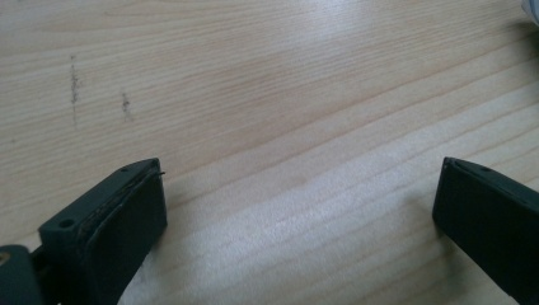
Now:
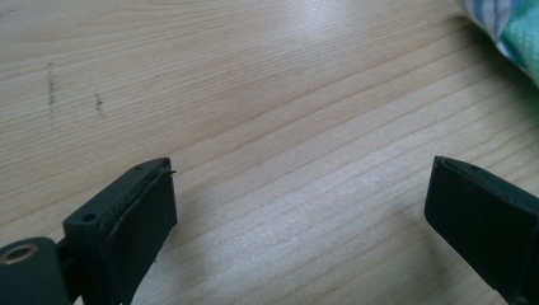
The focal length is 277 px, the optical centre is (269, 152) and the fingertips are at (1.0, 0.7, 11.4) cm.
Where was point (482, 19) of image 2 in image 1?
out of view
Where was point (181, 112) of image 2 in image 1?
[216, 118]
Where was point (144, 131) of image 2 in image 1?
[175, 138]
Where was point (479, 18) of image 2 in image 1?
out of view
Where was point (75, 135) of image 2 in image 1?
[100, 138]
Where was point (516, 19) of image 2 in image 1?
out of view
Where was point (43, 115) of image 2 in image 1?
[66, 114]
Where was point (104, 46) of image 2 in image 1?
[131, 40]
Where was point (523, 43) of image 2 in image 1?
out of view
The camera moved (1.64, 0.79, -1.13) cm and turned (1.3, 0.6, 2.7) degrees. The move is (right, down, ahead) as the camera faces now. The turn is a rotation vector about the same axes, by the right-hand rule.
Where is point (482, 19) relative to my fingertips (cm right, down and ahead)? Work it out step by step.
Same point in image 1: out of view, so can't triangulate
Depth ≈ 13.2 cm
Right of the camera ≈ 10.3 cm
Down from the camera ≈ -6.4 cm
Offset = (right, down, depth) − fingertips = (10.3, -6.4, 13.2) − (1.0, 0.7, 11.4) = (9.3, -7.1, 1.8) cm
Between the fingers? no
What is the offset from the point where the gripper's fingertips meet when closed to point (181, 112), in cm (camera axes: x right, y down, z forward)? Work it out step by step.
Same point in image 1: (216, 118)
Lens distortion: small
With the camera's turn undone = (216, 118) rotated by (-1.3, -0.6, -2.7) degrees = (212, 127)
Shift in x = 212 − 181 = 31 px
Pixels from centre = 212 − 269 = -57 px
Depth = (focal length × move right − pixels from centre × move ahead) / shift = (277 × 1.64 − (-57) × (-1.13)) / 31 = (454.28 − 64.41) / 31 = 389.87 / 31 = 12.6 cm
Right of the camera = (x − centre x) × depth / focal length = (181 − 269) × 12.6 / 277 = -4.0 cm
Down from the camera = (y − centre y) × depth / focal length = (112 − 152) × 12.6 / 277 = -1.8 cm
Offset = (right, down, depth) − fingertips = (-4.0, -1.8, 12.6) − (1.0, 0.7, 11.4) = (-5.0, -2.5, 1.2) cm
Between the fingers? no
